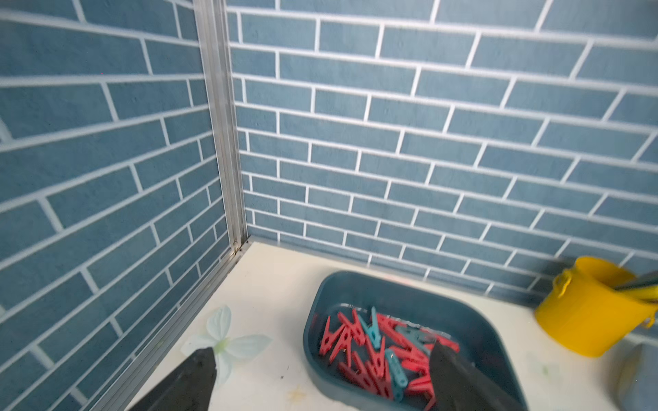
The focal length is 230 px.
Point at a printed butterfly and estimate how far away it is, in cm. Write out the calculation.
Position in the image: (223, 338)
Edges: (205, 325), (243, 362)
Size in pixels = √((243 − 205)² + (362 − 325)²) = 53 px
Actual size ≈ 7.9 cm
Depth = focal length × actual size / size in pixels = 230 × 7.9 / 53 = 34.3 cm
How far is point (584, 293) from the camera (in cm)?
33.8
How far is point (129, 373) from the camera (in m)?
0.30
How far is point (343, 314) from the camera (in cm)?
38.5
